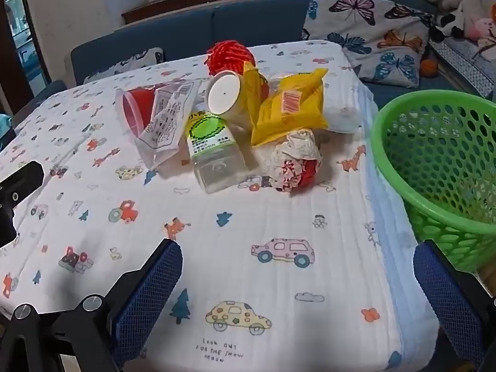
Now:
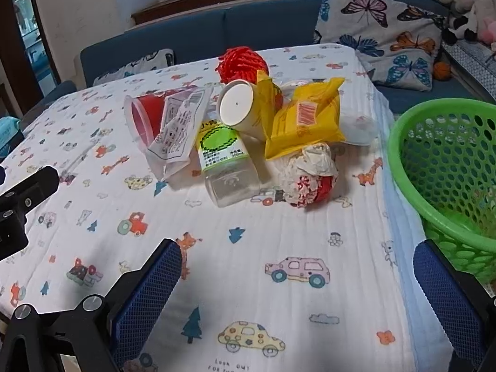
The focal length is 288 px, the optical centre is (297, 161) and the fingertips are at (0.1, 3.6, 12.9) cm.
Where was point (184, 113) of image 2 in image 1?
[174, 104]
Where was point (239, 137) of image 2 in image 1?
[226, 126]
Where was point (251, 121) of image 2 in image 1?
[238, 110]
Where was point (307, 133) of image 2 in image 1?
[292, 120]
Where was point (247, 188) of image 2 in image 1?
[234, 175]
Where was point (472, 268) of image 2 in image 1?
[458, 253]
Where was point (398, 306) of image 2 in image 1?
[382, 284]
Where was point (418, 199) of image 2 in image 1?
[401, 184]
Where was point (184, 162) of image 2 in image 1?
[173, 150]
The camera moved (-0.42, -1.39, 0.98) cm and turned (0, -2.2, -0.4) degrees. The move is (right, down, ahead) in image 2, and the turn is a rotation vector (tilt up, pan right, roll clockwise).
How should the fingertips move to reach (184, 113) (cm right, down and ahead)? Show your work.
In image 1: (174, 104)
Lens distortion: too large to triangulate
Estimated depth ≈ 32.9 cm
Right of the camera ≈ -13.8 cm
Down from the camera ≈ -5.8 cm
From the fingertips = (right, down, depth) − fingertips = (-13.8, -5.8, 32.9) − (0.1, 3.6, 12.9) = (-13.9, -9.4, 20.0) cm
Between the fingers? no
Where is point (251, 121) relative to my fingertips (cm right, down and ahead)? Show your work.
In image 1: (238, 110)
Lens distortion: too large to triangulate
Estimated depth ≈ 29.2 cm
Right of the camera = (x − centre x) × depth ÷ focal length = (251 − 297) × 29.2 ÷ 288 = -4.7 cm
Down from the camera = (y − centre y) × depth ÷ focal length = (121 − 161) × 29.2 ÷ 288 = -4.1 cm
From the fingertips = (right, down, depth) − fingertips = (-4.7, -4.1, 29.2) − (0.1, 3.6, 12.9) = (-4.8, -7.7, 16.3) cm
Between the fingers? no
